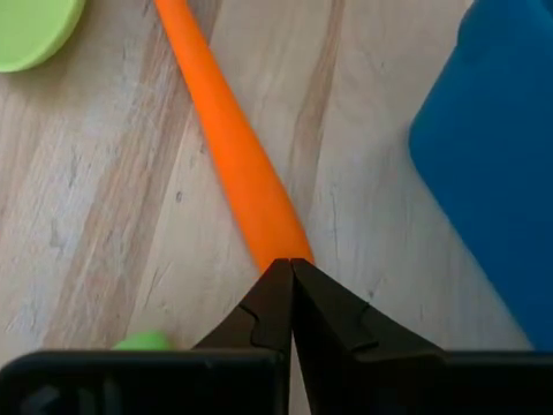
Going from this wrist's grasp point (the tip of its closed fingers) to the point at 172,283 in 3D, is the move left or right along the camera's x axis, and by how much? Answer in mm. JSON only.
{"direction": "left", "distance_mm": 36}

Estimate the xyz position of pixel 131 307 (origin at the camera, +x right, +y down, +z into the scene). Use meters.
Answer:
(-0.044, 0.030, 0.110)

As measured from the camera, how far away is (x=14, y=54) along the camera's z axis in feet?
0.38

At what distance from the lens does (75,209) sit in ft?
0.38

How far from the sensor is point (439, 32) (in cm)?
14.7

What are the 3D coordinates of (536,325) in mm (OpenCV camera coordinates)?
(77, 35, 115)

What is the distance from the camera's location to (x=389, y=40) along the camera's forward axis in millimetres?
144

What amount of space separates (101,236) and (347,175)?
83 mm

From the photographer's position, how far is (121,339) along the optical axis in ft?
0.35

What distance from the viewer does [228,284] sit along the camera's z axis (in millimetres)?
115

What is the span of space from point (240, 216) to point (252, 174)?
1.4 centimetres

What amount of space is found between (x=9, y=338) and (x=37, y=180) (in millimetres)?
49

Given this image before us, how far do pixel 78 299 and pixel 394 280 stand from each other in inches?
3.88

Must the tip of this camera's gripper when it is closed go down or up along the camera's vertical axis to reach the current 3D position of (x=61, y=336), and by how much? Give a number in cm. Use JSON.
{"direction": "down", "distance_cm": 1.9}

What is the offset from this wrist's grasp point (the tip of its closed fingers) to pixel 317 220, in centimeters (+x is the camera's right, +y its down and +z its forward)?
(1.0, -1.5, 1.4)

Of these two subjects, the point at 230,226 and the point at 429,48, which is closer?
the point at 230,226

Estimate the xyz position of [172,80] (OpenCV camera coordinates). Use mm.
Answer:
(-37, -45, 130)

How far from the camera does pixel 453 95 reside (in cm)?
9.9

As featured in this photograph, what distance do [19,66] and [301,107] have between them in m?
0.09

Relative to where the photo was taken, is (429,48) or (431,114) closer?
(431,114)

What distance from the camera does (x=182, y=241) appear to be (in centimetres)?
11.7

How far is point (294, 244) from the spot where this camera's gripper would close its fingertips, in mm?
9

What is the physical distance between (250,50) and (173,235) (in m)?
0.07

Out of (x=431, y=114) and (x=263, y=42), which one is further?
(x=263, y=42)

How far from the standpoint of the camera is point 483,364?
3.5 centimetres
